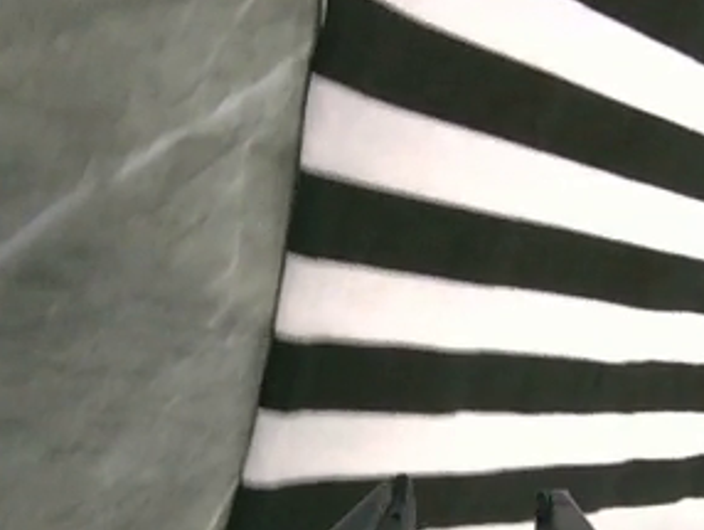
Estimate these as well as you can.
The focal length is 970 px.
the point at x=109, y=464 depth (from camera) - 0.213 m
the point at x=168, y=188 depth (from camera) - 0.203 m
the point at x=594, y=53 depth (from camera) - 0.258 m
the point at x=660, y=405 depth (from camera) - 0.330 m
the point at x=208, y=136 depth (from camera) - 0.205 m
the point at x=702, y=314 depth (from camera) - 0.327 m
